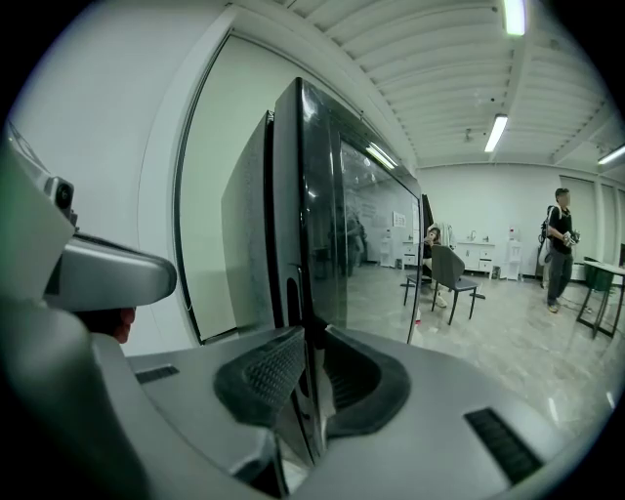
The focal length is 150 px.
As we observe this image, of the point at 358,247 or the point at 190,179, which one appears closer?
the point at 358,247

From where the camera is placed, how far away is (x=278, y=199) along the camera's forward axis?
109mm

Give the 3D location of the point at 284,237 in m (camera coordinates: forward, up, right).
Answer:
(0.108, 0.010, -0.023)

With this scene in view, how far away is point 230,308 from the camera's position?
678 millimetres

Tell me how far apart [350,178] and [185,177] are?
75.2 cm

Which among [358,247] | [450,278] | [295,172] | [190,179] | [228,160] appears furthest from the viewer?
[450,278]

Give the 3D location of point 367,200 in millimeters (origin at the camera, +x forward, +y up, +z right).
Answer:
(140, 51, 53)

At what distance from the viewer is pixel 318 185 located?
0.102m

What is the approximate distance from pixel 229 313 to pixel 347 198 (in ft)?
2.680

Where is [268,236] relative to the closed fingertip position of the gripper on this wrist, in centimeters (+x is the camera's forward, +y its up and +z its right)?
(1.3, 6.5, -3.2)

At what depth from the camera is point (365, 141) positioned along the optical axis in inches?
5.25

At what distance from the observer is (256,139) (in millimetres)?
123

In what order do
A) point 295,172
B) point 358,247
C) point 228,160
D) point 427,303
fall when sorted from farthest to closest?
point 427,303 → point 228,160 → point 358,247 → point 295,172

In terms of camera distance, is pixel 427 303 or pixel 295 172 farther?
pixel 427 303

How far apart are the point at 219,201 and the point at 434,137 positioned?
4.028 meters

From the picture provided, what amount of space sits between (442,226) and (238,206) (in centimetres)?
306.2

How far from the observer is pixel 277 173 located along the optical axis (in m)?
0.107

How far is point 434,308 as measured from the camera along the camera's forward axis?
4.846 feet

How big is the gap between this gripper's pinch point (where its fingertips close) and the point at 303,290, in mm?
26

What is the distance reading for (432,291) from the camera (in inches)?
80.37

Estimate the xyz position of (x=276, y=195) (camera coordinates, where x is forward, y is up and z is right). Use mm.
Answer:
(110, 44, -30)

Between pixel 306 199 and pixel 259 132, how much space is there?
0.326 feet

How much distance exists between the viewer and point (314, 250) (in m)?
0.102

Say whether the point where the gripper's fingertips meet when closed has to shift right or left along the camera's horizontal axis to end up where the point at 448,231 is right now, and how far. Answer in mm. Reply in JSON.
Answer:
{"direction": "right", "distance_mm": 2315}

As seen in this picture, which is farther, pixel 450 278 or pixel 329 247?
pixel 450 278

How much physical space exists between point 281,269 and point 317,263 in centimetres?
3.0

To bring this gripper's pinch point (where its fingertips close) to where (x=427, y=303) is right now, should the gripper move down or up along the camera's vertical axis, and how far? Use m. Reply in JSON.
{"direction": "down", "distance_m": 0.663}
